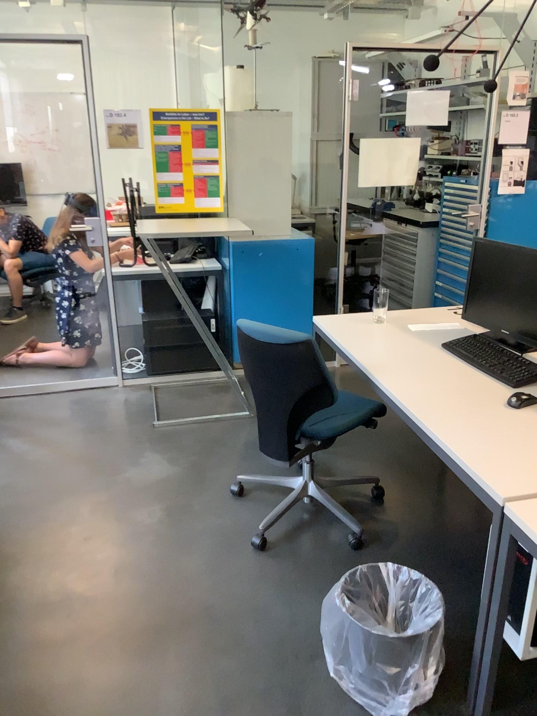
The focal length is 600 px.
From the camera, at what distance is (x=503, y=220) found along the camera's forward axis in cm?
411

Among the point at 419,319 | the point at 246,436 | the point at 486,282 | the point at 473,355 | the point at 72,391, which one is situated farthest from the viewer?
the point at 72,391

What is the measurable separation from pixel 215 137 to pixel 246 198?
422 mm

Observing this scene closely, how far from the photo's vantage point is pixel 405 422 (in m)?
1.88

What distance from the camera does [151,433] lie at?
334 cm

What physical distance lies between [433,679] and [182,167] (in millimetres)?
2992

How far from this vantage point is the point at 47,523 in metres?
2.55

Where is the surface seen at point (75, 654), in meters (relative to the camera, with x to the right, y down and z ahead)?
(-0.61, 0.97, 1.90)

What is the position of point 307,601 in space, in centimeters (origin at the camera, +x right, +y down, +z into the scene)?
(14, 89, 212)

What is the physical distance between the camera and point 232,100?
4.08 meters

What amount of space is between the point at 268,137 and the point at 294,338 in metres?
2.11

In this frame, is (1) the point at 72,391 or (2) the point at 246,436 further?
(1) the point at 72,391

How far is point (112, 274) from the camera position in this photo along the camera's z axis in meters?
3.91

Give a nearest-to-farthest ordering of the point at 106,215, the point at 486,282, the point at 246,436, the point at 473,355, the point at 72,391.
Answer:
the point at 473,355
the point at 486,282
the point at 246,436
the point at 106,215
the point at 72,391

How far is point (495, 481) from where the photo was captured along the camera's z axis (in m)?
1.51

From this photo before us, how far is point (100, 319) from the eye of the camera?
4.06 metres

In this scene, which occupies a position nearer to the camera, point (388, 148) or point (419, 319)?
point (419, 319)

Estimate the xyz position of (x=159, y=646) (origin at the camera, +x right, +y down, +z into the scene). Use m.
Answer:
(-0.35, 0.96, 1.93)

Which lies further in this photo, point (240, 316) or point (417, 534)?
point (240, 316)

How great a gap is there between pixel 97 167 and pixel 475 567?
2887mm

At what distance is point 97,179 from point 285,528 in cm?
230

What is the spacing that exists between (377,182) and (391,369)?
7.06ft

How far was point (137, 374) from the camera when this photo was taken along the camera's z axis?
13.4ft
